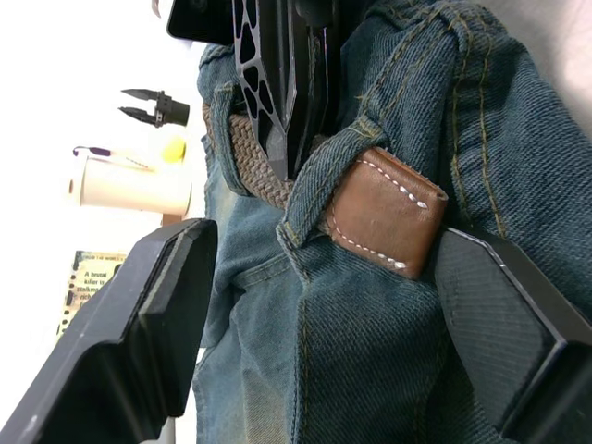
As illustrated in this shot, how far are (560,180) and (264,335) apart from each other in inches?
7.63

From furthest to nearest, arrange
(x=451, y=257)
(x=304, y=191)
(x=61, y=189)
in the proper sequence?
(x=61, y=189), (x=304, y=191), (x=451, y=257)

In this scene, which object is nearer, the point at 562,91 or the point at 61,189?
the point at 562,91

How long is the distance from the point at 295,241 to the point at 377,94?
5.0 cm

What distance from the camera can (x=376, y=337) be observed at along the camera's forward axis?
0.274 ft

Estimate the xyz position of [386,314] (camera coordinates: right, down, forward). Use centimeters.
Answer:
(2.2, 2.2, 8.5)

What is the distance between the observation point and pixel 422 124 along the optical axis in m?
0.10

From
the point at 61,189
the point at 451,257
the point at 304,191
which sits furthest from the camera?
the point at 61,189

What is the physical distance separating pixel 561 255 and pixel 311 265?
2.36 inches

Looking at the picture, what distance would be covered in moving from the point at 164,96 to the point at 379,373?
0.79m

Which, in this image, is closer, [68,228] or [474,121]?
[474,121]

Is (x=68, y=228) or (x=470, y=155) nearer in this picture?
(x=470, y=155)

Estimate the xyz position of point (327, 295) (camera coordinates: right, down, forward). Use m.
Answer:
(0.008, 0.018, 0.091)

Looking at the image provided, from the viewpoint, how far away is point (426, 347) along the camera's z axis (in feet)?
0.28

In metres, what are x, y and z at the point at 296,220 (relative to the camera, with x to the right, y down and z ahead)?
(0.000, 0.000, 0.102)

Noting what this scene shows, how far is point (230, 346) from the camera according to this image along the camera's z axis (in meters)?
0.30

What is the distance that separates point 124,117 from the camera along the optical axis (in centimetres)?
79.5

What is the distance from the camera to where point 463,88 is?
0.10 metres

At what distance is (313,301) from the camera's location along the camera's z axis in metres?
0.09

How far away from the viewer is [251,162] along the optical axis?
17.9 cm

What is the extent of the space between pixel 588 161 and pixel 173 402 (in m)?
0.10

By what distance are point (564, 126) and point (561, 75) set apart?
0.058ft

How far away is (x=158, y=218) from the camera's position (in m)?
0.71
